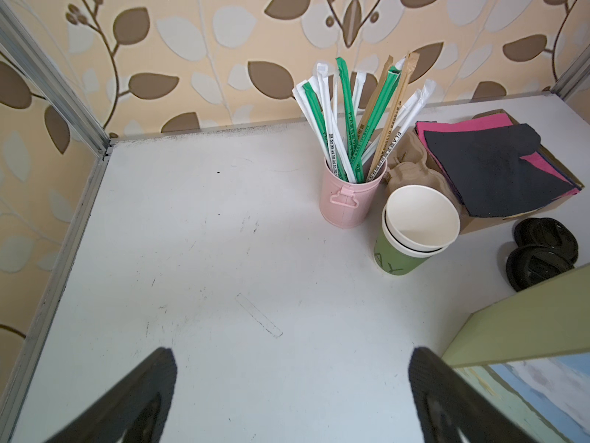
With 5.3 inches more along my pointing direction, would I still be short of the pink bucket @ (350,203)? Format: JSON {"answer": true}
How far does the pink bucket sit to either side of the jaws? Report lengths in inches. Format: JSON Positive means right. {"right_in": 3.7}
